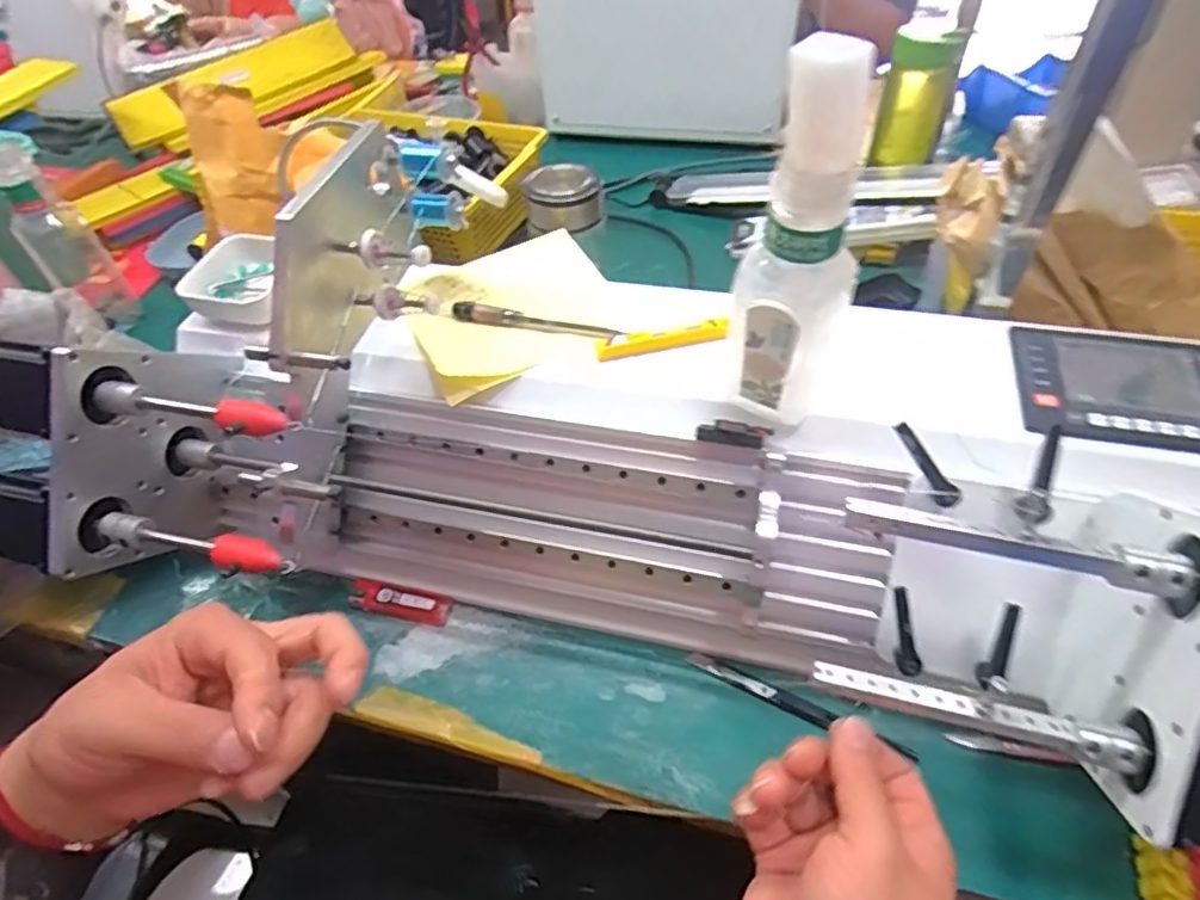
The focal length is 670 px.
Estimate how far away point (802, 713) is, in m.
0.43
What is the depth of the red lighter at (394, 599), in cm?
50.6
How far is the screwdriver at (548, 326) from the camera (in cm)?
49.7
